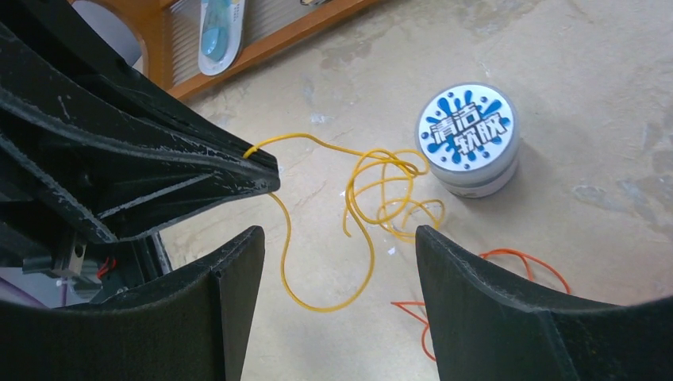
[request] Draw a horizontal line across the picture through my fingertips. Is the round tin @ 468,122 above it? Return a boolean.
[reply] True
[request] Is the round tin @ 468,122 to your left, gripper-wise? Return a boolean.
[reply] False
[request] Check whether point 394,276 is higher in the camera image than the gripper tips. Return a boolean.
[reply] False
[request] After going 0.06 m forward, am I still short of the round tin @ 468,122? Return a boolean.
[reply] True
